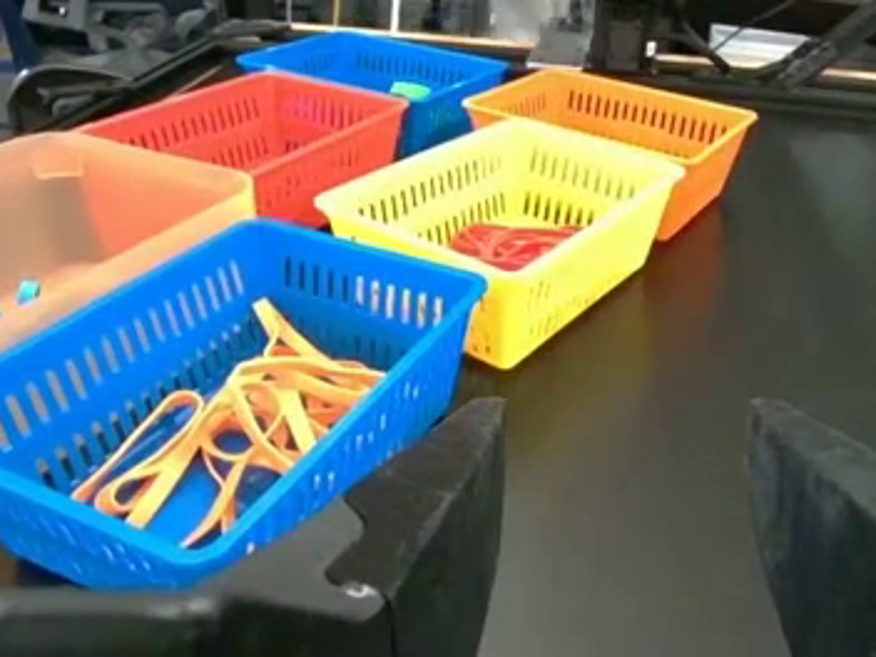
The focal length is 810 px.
1. Is the blue basket at pixel [21, 424] less than 40 centimeters from the gripper's fingertips? Return a boolean.
true
2. Fingertips to the yellow basket at pixel [526, 175]: how far, in centimetres? Roughly is fine. Digits only.
36
3. Report the distance the orange basket at pixel [690, 128] lies ahead of the fingertips along the gripper's heading. Answer in centimetres. Roughly is fine. Digits only.
44
4. what's the side-to-side gap from the fingers to the orange basket at pixel [690, 128]
Answer in centimetres. Roughly is fine. Digits only. Count left as positive.
-7
